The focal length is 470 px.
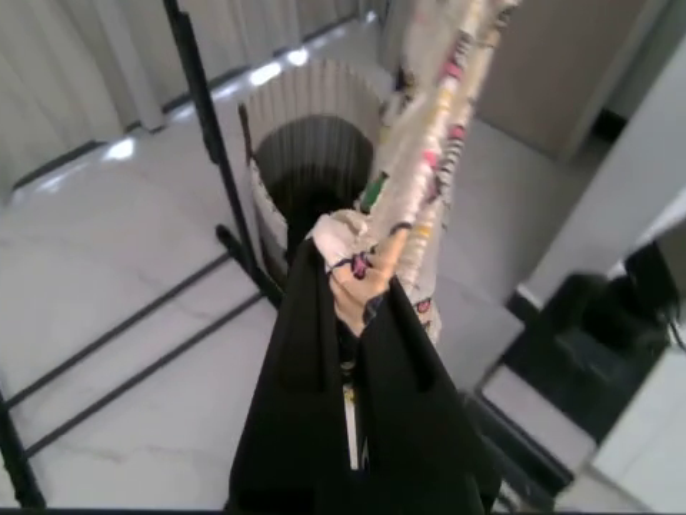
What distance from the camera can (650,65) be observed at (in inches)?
54.86

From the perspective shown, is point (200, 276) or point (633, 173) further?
point (200, 276)

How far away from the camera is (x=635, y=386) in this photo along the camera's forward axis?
25.12 inches

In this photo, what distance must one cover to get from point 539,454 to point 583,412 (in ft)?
0.28

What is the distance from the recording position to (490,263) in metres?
1.33

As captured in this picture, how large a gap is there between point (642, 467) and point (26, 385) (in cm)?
141.7

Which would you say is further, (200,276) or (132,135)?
(132,135)

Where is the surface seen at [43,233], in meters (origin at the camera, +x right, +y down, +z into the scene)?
(-0.921, -0.073, 1.336)

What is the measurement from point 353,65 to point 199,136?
68.3 cm

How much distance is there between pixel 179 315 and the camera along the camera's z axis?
1.20 metres

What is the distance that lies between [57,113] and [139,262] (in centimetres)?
59.7

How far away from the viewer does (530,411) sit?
60.2 centimetres

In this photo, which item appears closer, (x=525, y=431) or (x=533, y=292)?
(x=525, y=431)

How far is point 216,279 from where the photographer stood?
49.61 inches

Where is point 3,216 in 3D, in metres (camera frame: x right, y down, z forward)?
(-1.080, -0.131, 1.365)

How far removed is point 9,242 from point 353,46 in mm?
1470

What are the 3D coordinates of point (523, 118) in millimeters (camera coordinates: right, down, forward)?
(582, -452, 1563)

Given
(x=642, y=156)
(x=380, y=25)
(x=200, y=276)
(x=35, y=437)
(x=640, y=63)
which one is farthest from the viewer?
(x=380, y=25)

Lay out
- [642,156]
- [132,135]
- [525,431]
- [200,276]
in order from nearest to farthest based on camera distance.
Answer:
[525,431] → [642,156] → [200,276] → [132,135]

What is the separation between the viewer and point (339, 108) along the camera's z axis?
1.18m

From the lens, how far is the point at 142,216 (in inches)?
54.47

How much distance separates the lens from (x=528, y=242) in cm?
137.3

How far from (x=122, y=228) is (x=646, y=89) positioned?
161.3 centimetres
